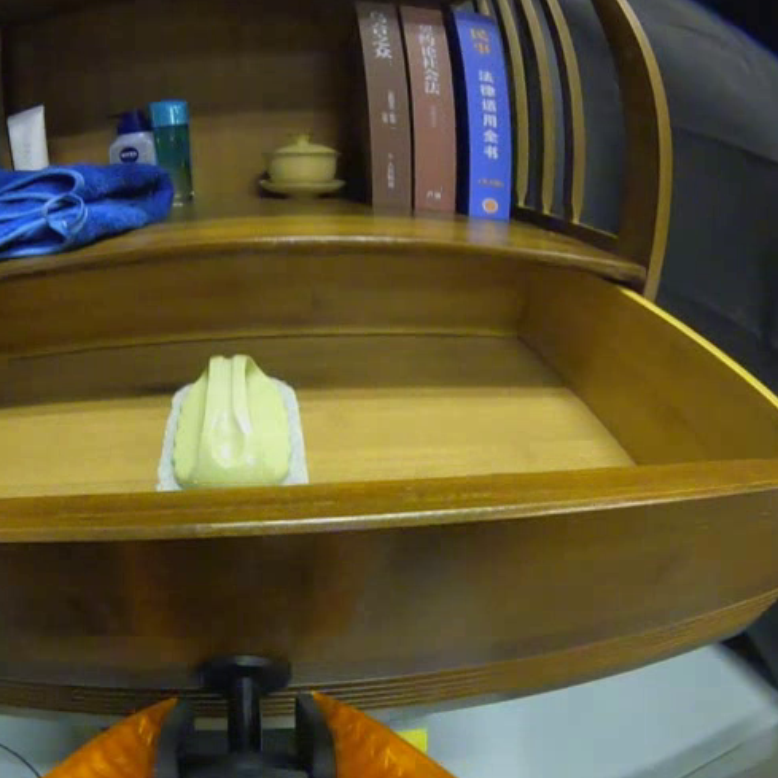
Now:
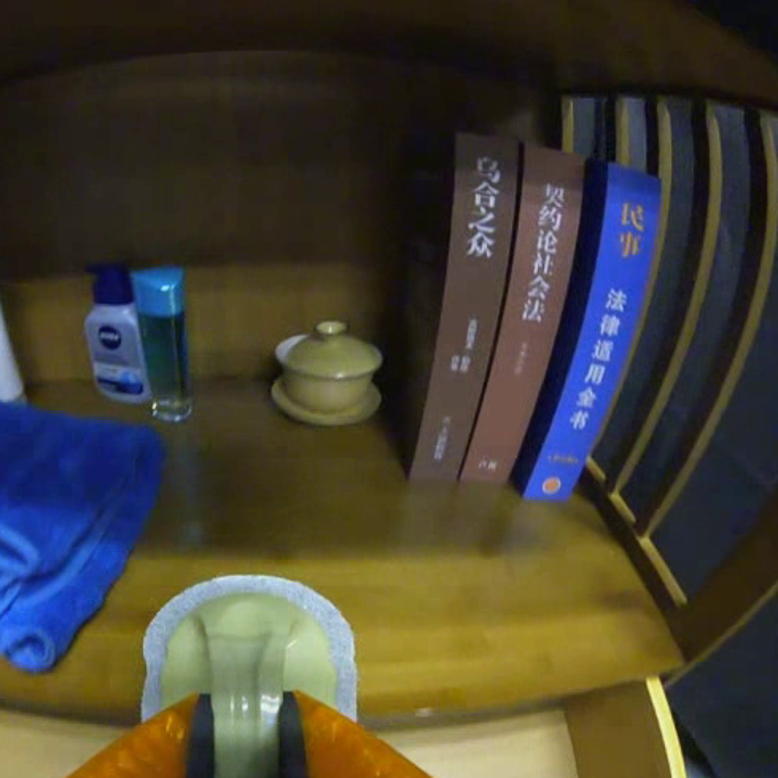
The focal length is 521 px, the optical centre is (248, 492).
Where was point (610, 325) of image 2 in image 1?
[487, 90]
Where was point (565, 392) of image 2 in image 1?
[473, 135]
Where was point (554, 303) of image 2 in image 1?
[445, 83]
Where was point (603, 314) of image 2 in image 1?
[480, 84]
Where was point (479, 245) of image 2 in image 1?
[382, 52]
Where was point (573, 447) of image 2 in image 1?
[494, 173]
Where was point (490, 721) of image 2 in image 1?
[496, 389]
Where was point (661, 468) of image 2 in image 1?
[563, 183]
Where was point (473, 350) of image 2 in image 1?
[395, 110]
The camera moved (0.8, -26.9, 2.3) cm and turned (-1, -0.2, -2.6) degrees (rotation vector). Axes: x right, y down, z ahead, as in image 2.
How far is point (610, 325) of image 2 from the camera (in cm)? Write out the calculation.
Same point in image 1: (487, 90)
Lens distortion: too large to triangulate
Estimated depth ≈ 23.3 cm
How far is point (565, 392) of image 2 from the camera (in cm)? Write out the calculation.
Same point in image 1: (473, 135)
Lens distortion: too large to triangulate
Estimated depth ≈ 27.1 cm
